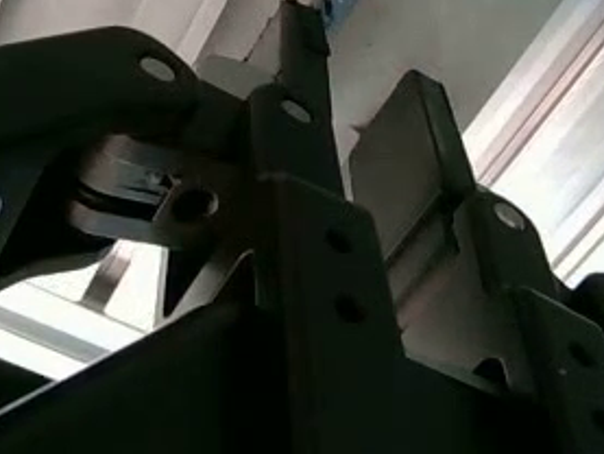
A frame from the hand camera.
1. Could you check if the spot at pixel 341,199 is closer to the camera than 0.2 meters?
yes
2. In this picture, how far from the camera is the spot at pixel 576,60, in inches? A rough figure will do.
9
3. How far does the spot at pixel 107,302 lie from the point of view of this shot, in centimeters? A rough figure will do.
28
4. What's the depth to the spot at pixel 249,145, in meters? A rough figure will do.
0.11
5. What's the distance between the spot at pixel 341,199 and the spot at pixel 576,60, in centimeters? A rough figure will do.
14
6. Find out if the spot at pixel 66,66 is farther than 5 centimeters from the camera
yes
